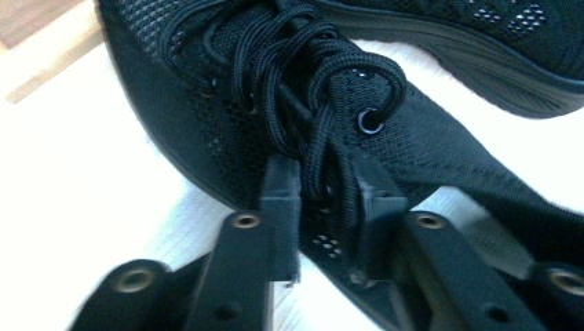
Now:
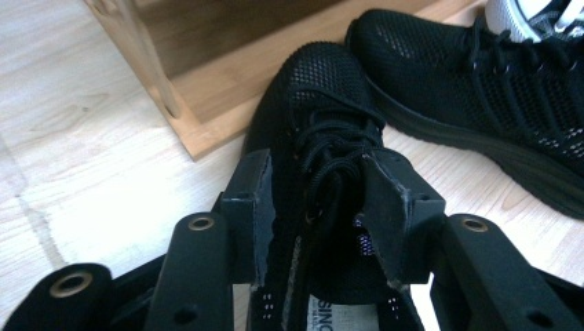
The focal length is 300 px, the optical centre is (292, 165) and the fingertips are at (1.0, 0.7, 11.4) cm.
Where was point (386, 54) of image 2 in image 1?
out of view
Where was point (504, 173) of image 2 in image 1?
[442, 68]
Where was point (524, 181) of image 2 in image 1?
[464, 75]
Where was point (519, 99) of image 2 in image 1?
out of view
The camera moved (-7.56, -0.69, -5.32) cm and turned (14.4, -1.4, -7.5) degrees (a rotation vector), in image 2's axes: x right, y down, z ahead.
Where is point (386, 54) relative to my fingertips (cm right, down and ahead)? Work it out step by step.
Same point in image 1: out of view, so can't triangulate
Estimated depth: about 23.7 cm
Right of the camera = (x - centre x) * depth / focal length = (386 - 292) * 23.7 / 300 = 7.4 cm
Down from the camera = (y - centre y) * depth / focal length = (54 - 165) * 23.7 / 300 = -8.8 cm
From the fingertips = (right, down, depth) - fingertips = (7.4, -8.8, 23.7) - (1.0, 0.7, 11.4) = (6.4, -9.5, 12.3) cm
Between the fingers? no
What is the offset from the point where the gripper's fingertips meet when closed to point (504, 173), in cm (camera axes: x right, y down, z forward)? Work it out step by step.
Same point in image 1: (442, 68)
Lens distortion: small
Corrected for the turn = (442, 68) rotated by (-14.4, 1.4, 7.5) degrees = (451, 166)
Disparity in x = 451 - 504 = -53 px
Pixels from centre = 451 - 292 = 159 px
Depth = (focal length * move right - pixels from centre * move ahead) / disparity = (300 * (-7.56) - 159 * (-5.32)) / (-53) = (-2268 - (-845.88)) / (-53) = -1422.12 / (-53) = 26.8 cm
Right of the camera: about 19.2 cm
Down from the camera: about 0.7 cm
From the fingertips = (right, down, depth) - fingertips = (19.2, 0.7, 26.8) - (1.0, 0.7, 11.4) = (18.2, 0.0, 15.4) cm
Between the fingers? no
